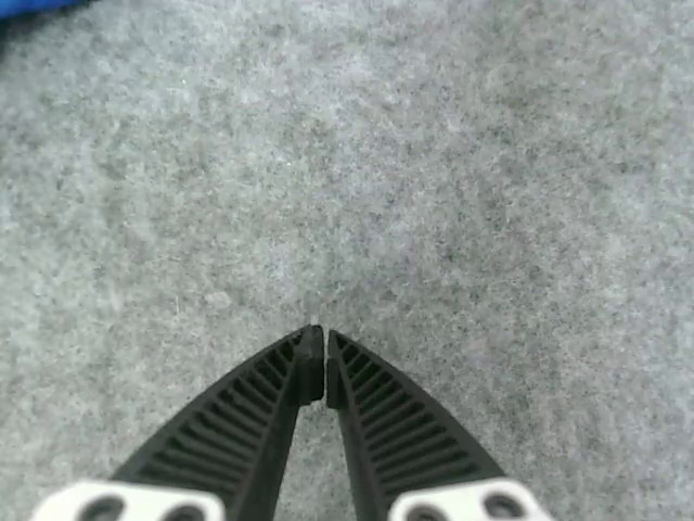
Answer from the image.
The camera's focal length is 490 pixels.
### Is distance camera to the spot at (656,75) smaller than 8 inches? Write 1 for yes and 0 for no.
1

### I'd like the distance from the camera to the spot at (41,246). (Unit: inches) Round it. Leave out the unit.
5

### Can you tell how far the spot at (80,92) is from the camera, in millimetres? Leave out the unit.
142

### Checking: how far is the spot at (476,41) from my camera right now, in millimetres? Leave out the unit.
145

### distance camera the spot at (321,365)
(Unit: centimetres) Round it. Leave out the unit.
12

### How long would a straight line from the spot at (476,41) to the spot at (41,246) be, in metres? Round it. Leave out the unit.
0.14

